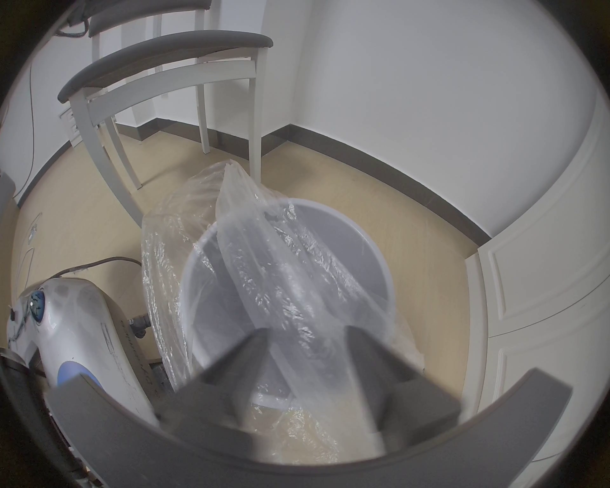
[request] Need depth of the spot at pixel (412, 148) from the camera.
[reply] roughly 563 millimeters
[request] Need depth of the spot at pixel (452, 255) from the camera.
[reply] roughly 591 millimeters
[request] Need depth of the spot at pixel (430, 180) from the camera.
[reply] roughly 620 millimeters
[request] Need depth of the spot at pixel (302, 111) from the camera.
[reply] roughly 635 millimeters
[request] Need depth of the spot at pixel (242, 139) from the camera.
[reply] roughly 565 millimeters
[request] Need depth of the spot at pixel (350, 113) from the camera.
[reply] roughly 569 millimeters
